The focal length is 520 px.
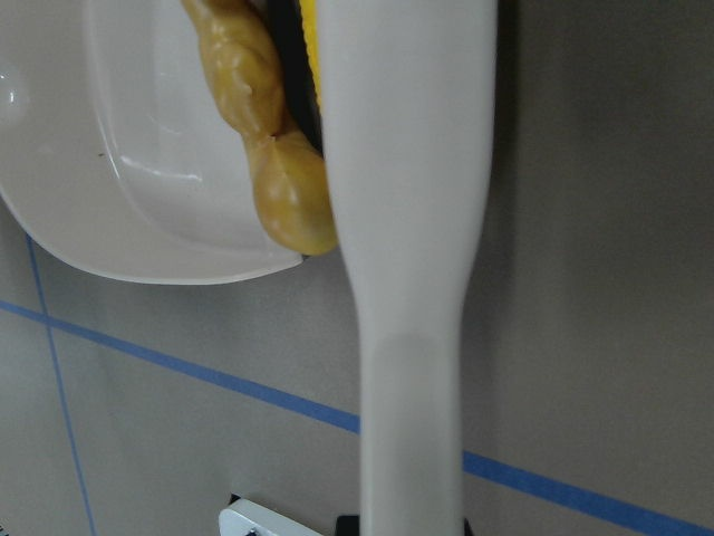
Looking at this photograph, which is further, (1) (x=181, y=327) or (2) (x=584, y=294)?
(1) (x=181, y=327)

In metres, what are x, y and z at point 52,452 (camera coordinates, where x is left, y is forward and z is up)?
(0.338, 0.569, -0.206)

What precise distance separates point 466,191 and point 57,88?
297 mm

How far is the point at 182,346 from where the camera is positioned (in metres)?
0.349

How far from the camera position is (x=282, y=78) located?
0.215 metres

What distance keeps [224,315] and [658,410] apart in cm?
22.9

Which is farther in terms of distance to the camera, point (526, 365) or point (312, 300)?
point (312, 300)

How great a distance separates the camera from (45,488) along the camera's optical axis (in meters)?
0.620

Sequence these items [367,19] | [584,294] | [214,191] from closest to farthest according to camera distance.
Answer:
[367,19]
[584,294]
[214,191]

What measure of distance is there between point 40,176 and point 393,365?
266 millimetres

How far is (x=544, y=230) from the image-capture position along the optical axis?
0.592ft

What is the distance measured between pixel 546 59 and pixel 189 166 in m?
0.199

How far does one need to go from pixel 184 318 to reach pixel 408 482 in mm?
263

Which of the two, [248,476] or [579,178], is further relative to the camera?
[248,476]

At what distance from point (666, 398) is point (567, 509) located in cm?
6.2

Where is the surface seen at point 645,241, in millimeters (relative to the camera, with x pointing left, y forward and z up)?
(-90, 162, 8)

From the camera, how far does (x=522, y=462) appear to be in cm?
20.6

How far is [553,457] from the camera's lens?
0.197 m

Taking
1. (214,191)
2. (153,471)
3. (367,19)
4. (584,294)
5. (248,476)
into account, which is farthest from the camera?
(153,471)

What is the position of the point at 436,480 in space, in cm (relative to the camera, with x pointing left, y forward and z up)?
(-1.7, 10.9, -4.5)

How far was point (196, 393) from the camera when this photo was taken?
35.0 centimetres

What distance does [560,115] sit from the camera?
0.554ft

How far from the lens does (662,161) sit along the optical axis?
0.506ft
